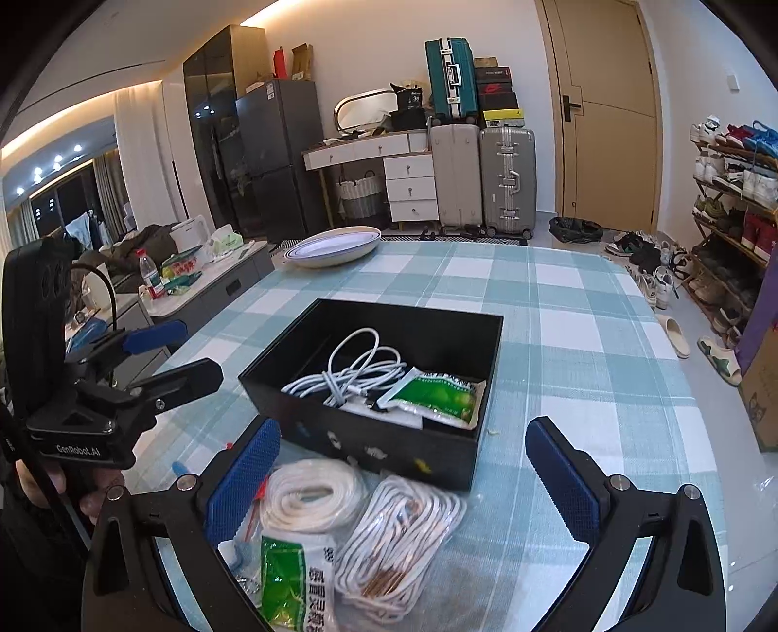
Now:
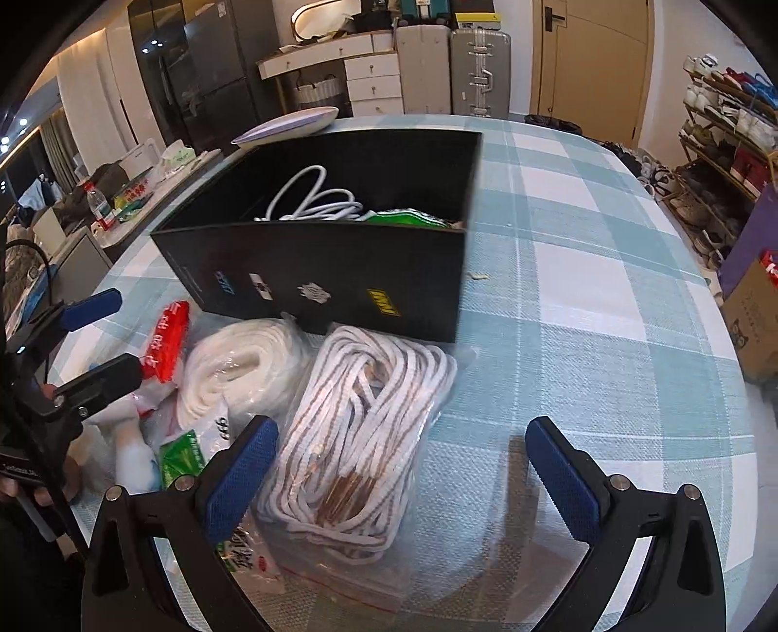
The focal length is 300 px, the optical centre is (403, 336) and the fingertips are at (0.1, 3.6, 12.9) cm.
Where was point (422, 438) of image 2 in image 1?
[438, 549]
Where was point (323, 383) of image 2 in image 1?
[377, 513]
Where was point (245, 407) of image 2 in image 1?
[323, 523]
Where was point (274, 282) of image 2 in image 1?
[343, 439]
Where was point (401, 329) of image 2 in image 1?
[432, 480]
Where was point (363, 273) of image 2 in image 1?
[410, 446]
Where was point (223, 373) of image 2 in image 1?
[303, 495]
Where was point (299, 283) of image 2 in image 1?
[365, 445]
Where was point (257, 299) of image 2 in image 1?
[328, 444]
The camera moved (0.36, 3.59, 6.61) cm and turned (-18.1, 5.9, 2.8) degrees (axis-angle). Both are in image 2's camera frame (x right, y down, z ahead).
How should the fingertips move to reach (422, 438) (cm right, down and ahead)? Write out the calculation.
In image 1: (438, 549)
Lens distortion: too large to triangulate
Depth ≈ 12.3 cm
Right of the camera ≈ 0.8 cm
Down from the camera ≈ 4.4 cm
Offset = (right, down, depth) - fingertips = (0.8, 4.4, 12.3) - (0.1, 3.6, 12.9) = (0.7, 0.8, -0.6) cm
Between the fingers? yes
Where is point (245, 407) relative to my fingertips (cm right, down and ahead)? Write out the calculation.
In image 1: (323, 523)
Lens distortion: large, but it mostly cancels out here
Corrected for the turn = (323, 523) rotated by (18.1, -5.9, -2.8) degrees = (308, 417)
Shift in x = 308 - 245 = 63 px
Pixels from centre = 308 - 403 = -95 px
Depth = (focal length × move right - pixels from centre × move ahead) / shift = (300 × 0.36 - (-95) × 6.61) / 63 = (108 - (-627.95)) / 63 = 735.95 / 63 = 11.7 cm
Right of the camera ≈ -7.1 cm
Down from the camera ≈ 3.2 cm
Offset = (right, down, depth) - fingertips = (-7.1, 3.2, 11.7) - (0.1, 3.6, 12.9) = (-7.2, -0.4, -1.2) cm
Between the fingers? no
